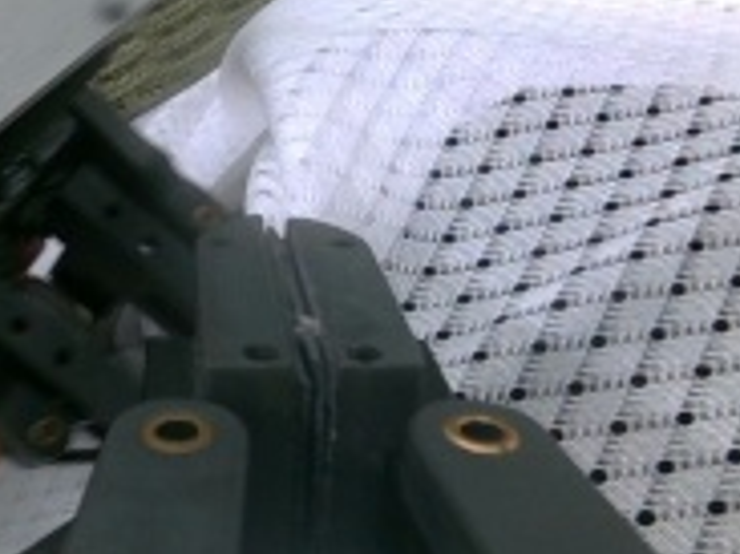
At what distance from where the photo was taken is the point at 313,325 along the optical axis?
91 millimetres

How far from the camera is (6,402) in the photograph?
0.157m

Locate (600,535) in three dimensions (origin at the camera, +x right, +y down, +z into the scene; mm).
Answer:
(15, 18, 66)

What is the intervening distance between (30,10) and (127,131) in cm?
5.5

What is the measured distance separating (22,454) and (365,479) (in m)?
0.100

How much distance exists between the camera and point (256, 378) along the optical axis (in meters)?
0.081

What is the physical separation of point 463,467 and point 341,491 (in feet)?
0.053

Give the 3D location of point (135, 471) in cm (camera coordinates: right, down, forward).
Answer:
(-1.8, 1.5, 6.5)

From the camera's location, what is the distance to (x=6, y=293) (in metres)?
0.157

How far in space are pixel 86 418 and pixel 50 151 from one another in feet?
0.175

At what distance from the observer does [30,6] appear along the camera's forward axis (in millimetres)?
126

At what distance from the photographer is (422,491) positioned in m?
0.073

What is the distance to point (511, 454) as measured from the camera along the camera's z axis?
7.4 cm

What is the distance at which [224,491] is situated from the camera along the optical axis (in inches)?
2.55

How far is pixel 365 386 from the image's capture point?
0.272 ft

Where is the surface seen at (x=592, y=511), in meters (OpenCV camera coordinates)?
(0.015, 0.017, 0.068)
